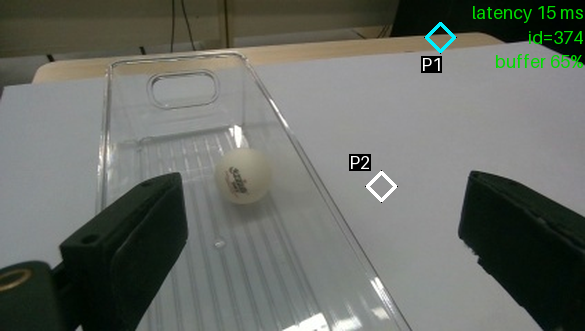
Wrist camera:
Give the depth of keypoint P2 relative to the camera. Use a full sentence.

Keypoint P2 lies at roughly 25.3 centimeters from the camera.

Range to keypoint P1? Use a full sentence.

Keypoint P1 lies at roughly 57.8 centimeters from the camera.

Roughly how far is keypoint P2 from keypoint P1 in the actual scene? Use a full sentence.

The 3D distance between keypoint P2 and keypoint P1 comes to 47.1 centimeters.

